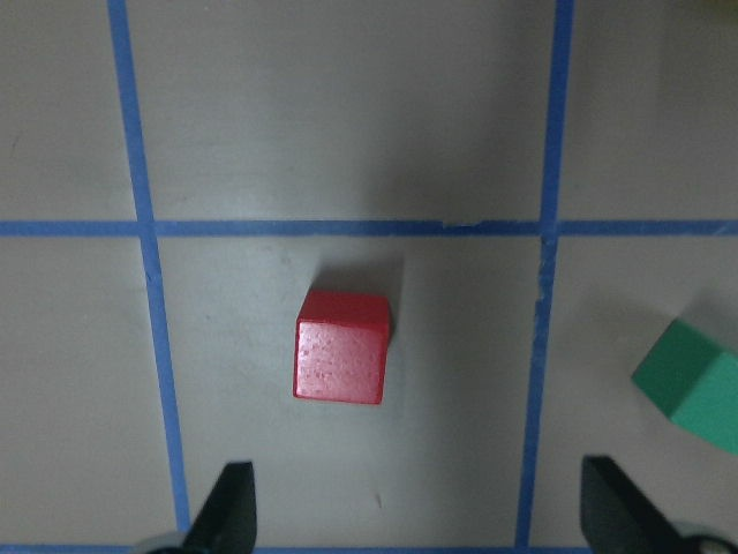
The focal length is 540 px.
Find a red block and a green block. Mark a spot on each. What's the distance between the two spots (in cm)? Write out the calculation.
Red block: at (341, 339), depth ≈ 30.1 cm
Green block: at (687, 374), depth ≈ 33.0 cm
Offset across the image ≈ 21.1 cm
Depth offset = 33.0 - 30.1 = 2.9 cm
Distance = √(offset across the image² + depth offset²) = √(21.1² + 2.9²) = 21.3 cm
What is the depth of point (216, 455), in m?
0.400
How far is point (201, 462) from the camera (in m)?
0.403
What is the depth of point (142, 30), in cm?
29.8
